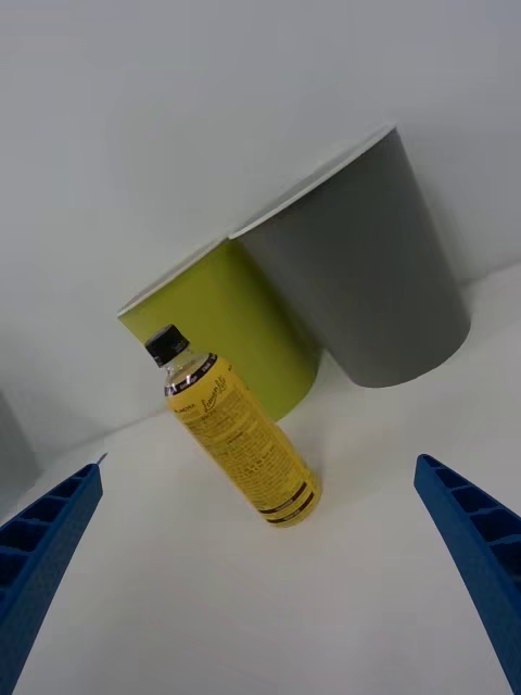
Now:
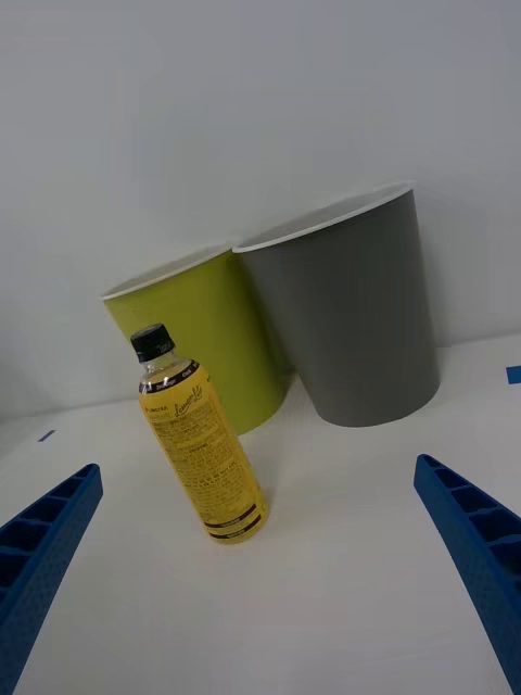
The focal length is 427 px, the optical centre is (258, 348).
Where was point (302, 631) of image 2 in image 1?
[375, 598]
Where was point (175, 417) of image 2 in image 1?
[204, 412]
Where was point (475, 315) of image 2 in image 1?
[495, 244]
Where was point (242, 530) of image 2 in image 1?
[298, 510]
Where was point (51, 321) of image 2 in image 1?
[79, 350]
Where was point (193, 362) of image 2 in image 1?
[211, 354]
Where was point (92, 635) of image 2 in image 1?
[175, 638]
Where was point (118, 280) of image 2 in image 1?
[131, 296]
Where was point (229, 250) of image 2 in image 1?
[226, 238]
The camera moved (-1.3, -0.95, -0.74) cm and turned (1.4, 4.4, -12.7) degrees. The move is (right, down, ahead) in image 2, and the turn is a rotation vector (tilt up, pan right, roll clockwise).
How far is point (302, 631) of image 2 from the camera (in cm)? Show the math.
Match in image 1: (375, 598)
Lens distortion: small
Without the rotation = (375, 598) rotated by (-1.4, -4.4, 12.7) degrees = (284, 625)
Shift in x = 284 - 302 = -18 px
Pixels from centre = 284 - 258 = 26 px
Depth = (focal length · move right - pixels from centre · move ahead) / shift = (427 · (-1.3) - 26 · (-0.74)) / (-18) = (-555.1 - (-19.24)) / (-18) = -535.86 / (-18) = 29.8 cm
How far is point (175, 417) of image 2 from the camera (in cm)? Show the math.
Match in image 1: (204, 412)
Lens distortion: small
Without the rotation = (204, 412) rotated by (-1.4, -4.4, 12.7) degrees = (156, 406)
Shift in x = 156 - 175 = -19 px
Pixels from centre = 156 - 258 = -102 px
Depth = (focal length · move right - pixels from centre · move ahead) / shift = (427 · (-1.3) - (-102) · (-0.74)) / (-19) = (-555.1 - 75.48) / (-19) = -630.58 / (-19) = 33.2 cm
